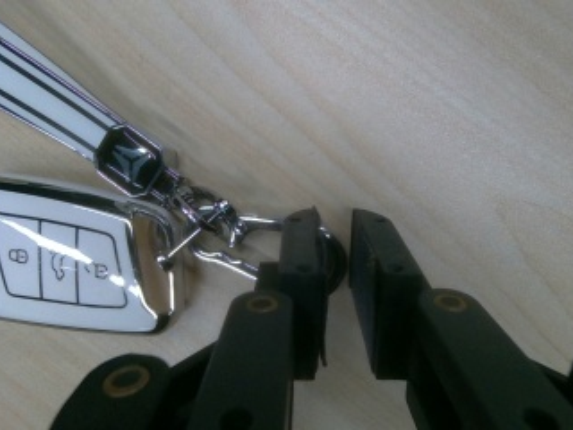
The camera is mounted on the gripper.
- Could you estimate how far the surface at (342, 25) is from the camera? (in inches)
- 4.2 in
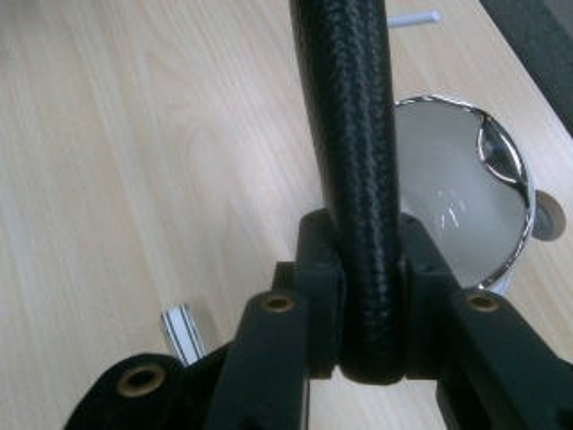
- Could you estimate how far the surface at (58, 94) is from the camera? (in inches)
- 13.1 in
